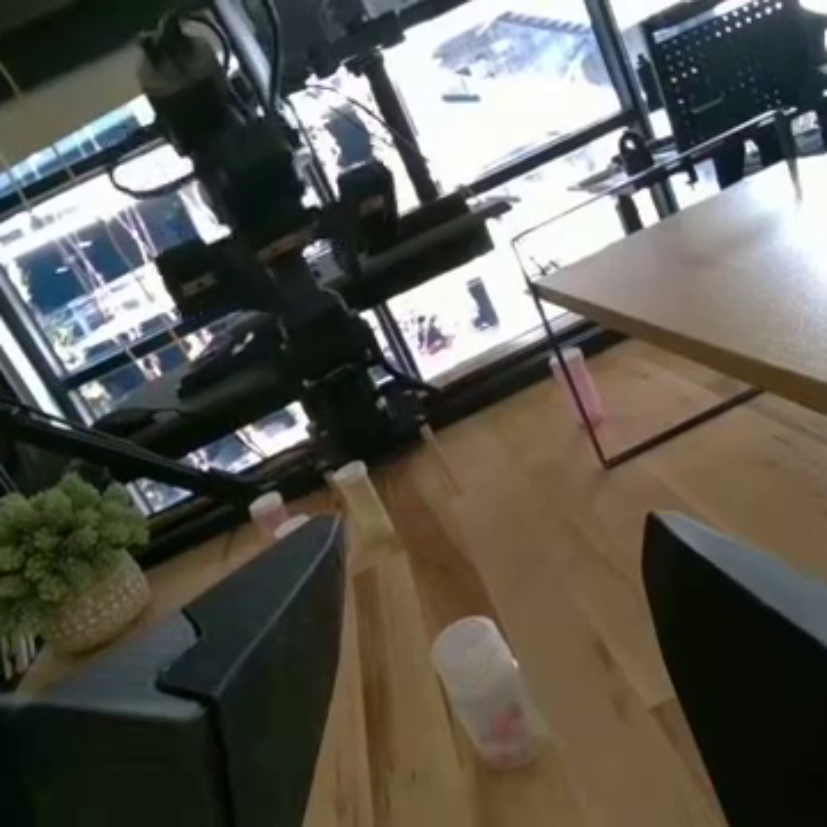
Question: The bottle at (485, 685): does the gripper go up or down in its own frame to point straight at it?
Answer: down

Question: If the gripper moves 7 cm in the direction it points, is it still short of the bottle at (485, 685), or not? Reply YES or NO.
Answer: YES

